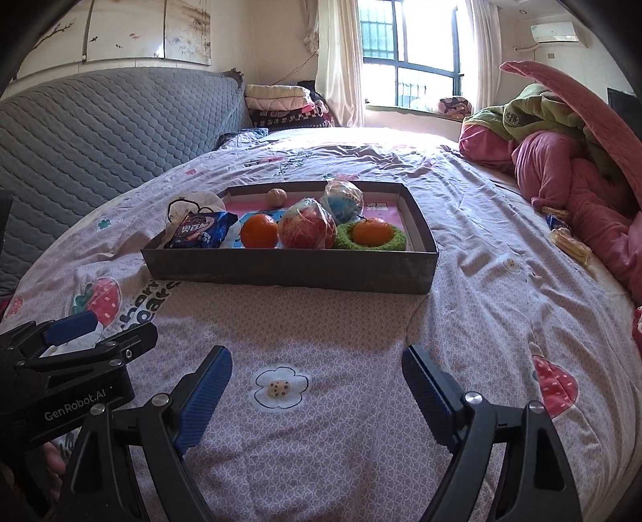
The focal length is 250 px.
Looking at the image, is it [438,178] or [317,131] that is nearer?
[438,178]

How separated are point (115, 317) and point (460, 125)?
10.817ft

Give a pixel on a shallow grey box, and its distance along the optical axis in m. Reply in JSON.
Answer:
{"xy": [289, 269], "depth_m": 0.204}

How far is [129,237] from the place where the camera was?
31.3 cm

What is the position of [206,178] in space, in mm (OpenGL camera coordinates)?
(-269, 248, -512)

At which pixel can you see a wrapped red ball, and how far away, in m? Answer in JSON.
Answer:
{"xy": [307, 229], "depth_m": 0.195}

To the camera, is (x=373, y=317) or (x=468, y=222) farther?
(x=468, y=222)

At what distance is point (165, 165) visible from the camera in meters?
0.819

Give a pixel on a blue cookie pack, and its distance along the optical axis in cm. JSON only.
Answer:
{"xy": [201, 231], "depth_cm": 22.6}

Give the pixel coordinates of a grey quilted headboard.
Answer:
[100, 133]

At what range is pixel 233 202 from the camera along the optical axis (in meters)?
0.407

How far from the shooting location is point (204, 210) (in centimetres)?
26.0

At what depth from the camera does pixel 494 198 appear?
14.48 inches

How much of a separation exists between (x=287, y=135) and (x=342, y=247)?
1353 millimetres

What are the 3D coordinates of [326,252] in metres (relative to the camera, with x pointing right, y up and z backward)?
(0.006, 0.022, -0.188)

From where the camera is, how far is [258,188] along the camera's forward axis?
0.397 m

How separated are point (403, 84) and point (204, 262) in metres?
3.736

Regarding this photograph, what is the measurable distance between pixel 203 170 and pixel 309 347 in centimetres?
68.6

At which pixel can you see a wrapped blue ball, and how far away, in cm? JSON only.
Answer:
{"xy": [344, 201], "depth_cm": 26.0}

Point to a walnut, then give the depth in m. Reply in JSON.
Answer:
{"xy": [277, 197], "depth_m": 0.352}

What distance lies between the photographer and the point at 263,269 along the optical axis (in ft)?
0.684

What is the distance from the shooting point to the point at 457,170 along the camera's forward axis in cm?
55.2

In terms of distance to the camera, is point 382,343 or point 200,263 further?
point 200,263
